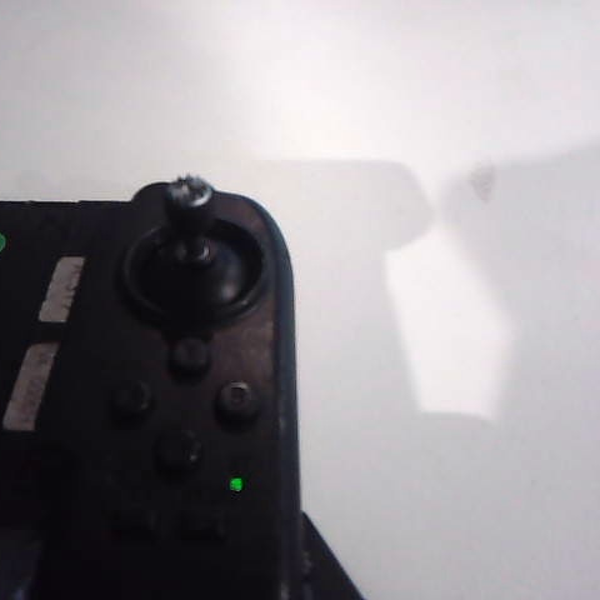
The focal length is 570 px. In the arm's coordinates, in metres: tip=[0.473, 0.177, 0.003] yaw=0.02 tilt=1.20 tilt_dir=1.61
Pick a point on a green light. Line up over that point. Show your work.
Green light: pixel (234, 484)
Where the gripper would land: (175, 519)
Error right in the picture ≈ 0.011 m
Error up in the picture ≈ 0.003 m
Picture right, in the arm's axes = (cos(yaw), sin(yaw)) = (cos(0.02), sin(0.02)) = (1.000, 0.020)
Picture up, in the arm's axes = (-sin(yaw), cos(yaw)) = (-0.020, 1.000)
Move = error right * picture right + error up * picture up = 0.011 * (1.000, 0.020) + 0.003 * (-0.020, 1.000) = (0.011, 0.003) m
New position = tip + move = (0.473, 0.177) + (0.011, 0.003) = (0.484, 0.180) m
Length of the move = sqrt(0.011^2 + 0.003^2) = 0.011 m
Lined up before the move (within 0.02 m)? 0.011 < 0.02, so yes
